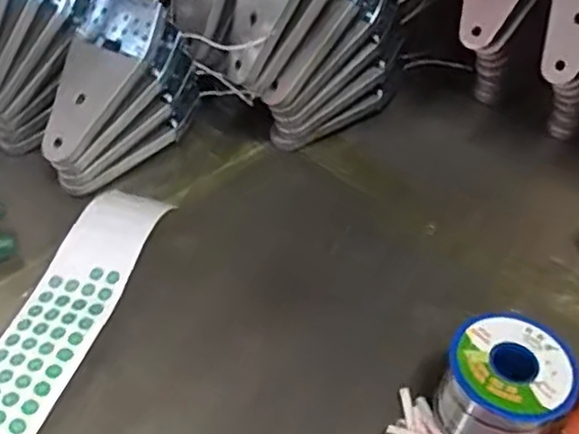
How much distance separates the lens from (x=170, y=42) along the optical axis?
505 mm

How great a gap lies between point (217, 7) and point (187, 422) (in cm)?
31.7

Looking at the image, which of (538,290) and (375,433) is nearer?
(375,433)

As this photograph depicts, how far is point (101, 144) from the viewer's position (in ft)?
1.63

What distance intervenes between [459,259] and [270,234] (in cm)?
14.1

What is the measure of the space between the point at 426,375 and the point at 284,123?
23.9cm

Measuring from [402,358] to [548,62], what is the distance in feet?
0.90

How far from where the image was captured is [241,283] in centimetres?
47.0

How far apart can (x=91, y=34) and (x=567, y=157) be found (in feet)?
1.35

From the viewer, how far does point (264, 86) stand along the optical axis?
20.74 inches

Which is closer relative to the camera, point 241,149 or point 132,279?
point 132,279

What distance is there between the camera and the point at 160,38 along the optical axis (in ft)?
1.61

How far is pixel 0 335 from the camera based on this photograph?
16.33 inches

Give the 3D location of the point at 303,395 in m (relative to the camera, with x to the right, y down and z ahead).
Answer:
(0.008, 0.111, 0.409)

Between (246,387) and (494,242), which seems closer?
(246,387)

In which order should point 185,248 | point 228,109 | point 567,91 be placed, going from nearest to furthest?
point 185,248 < point 567,91 < point 228,109

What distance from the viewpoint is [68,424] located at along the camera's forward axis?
0.38 meters

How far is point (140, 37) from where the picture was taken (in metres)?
0.49

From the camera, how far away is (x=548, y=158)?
59.0cm

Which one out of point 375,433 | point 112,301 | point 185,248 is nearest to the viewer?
point 375,433

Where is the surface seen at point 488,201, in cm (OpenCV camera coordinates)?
(15.8, -1.2, 53.9)

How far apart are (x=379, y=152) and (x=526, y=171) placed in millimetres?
123

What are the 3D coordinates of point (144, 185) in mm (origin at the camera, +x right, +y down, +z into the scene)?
(-118, -26, 534)
